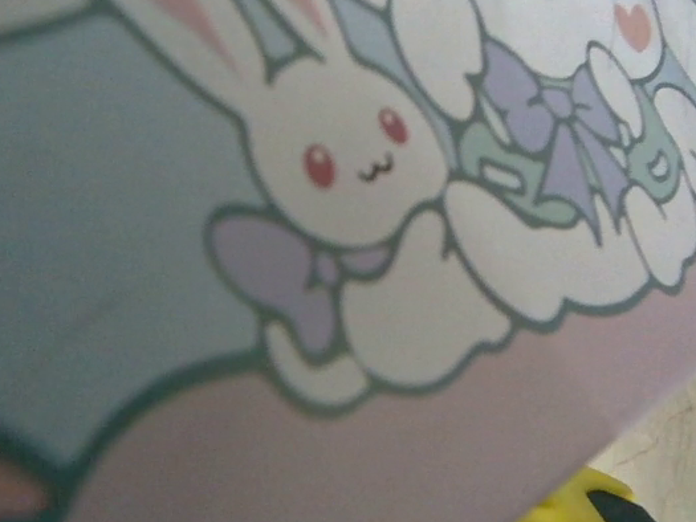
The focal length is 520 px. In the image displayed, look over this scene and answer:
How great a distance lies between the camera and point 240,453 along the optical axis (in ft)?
0.109

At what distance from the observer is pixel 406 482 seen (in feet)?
0.127

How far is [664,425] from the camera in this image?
0.644 ft

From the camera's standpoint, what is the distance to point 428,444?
4.0 centimetres

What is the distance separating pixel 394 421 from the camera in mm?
39

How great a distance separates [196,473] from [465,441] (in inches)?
0.82

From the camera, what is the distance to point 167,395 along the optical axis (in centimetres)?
3.2

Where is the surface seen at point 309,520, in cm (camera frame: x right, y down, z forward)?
(-0.3, 1.7, 3.5)

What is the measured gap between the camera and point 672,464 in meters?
0.194

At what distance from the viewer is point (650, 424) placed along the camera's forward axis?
190 millimetres

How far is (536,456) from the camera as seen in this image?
45mm

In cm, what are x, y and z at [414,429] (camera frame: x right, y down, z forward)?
(0.5, 1.3, 3.9)

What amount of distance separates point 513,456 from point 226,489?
24 millimetres

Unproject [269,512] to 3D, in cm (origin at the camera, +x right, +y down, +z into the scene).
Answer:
(-0.5, 1.6, 3.4)
